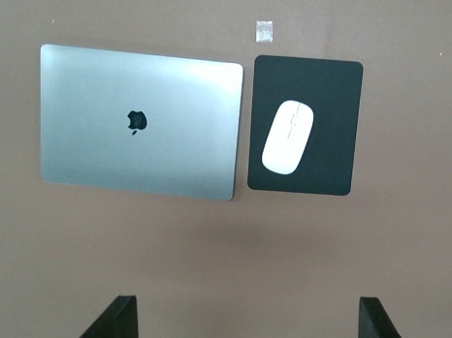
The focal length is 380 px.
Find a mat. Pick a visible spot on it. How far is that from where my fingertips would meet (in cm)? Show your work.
Where the fingertips would meet: pixel (249, 305), depth ≈ 16.4 cm
Mat: pixel (333, 92), depth ≈ 56.7 cm
Forward = object depth − fingertip depth = 56.7 − 16.4 = 40.3 cm
Right of the fingertips ≈ 10.1 cm
Down from the fingertips ≈ -17.0 cm
Straight-line distance = √(forward² + right² + down²) = √(40.3² + 10.1² + (-17.0)²) = 44.9 cm
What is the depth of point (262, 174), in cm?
59.0
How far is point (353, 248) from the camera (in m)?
0.611
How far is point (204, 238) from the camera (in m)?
0.610
